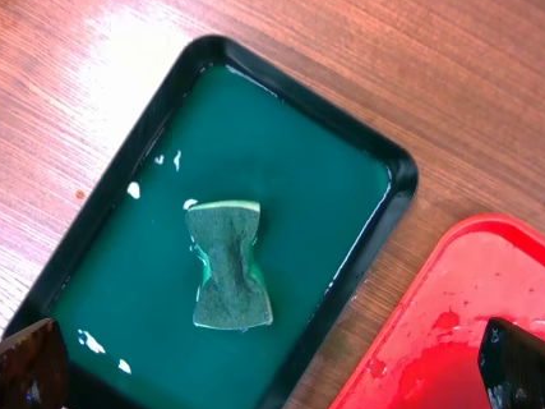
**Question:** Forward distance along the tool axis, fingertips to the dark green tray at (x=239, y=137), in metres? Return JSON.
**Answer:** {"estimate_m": 0.236}

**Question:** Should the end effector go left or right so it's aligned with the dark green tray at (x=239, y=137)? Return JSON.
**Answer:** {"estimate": "left"}

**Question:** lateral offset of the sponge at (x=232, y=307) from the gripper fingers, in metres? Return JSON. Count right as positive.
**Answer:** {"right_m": -0.030}

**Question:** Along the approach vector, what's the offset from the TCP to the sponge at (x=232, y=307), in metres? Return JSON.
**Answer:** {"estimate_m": 0.159}

